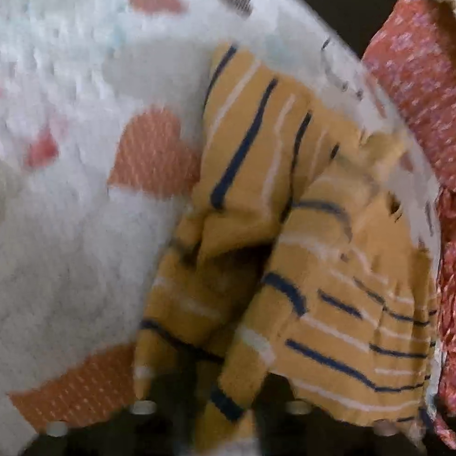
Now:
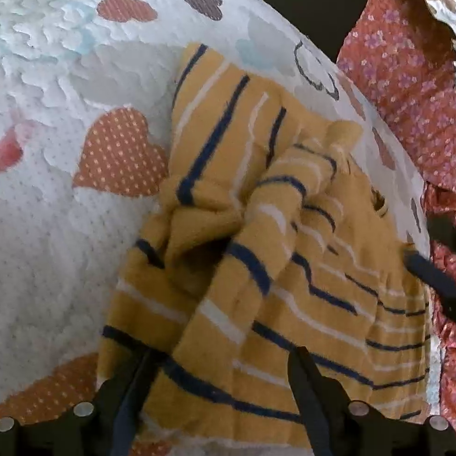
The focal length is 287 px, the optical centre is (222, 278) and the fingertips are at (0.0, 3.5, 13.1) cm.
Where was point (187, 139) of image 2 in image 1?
[219, 143]
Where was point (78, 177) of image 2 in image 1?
[113, 174]
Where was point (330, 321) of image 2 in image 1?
[337, 325]
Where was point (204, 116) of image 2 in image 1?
[236, 120]
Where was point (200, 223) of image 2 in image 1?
[232, 229]
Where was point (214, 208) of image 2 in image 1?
[244, 214]
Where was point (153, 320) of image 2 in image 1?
[187, 317]
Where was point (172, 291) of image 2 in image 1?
[203, 290]
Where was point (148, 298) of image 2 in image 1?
[181, 296]
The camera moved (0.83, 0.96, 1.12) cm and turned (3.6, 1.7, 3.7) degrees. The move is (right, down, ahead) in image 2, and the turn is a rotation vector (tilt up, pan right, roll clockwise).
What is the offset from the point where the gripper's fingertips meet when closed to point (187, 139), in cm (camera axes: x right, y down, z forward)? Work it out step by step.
Same point in image 1: (219, 143)
Lens distortion: too large to triangulate
Depth ≈ 15.3 cm
Right of the camera ≈ -2.1 cm
Down from the camera ≈ -8.2 cm
Offset = (right, down, depth) - fingertips = (-2.1, -8.2, 15.3) - (0.0, 3.5, 13.1) = (-2.1, -11.7, 2.2) cm
If I closed now, would that point be between the fingertips? no
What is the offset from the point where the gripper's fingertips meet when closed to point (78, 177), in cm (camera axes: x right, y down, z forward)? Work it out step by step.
Same point in image 1: (113, 174)
Lens distortion: too large to triangulate
Depth ≈ 12.2 cm
Right of the camera ≈ -7.1 cm
Down from the camera ≈ -5.0 cm
Offset = (right, down, depth) - fingertips = (-7.1, -5.0, 12.2) - (0.0, 3.5, 13.1) = (-7.1, -8.5, -0.9) cm
If I closed now, would that point be between the fingertips? no
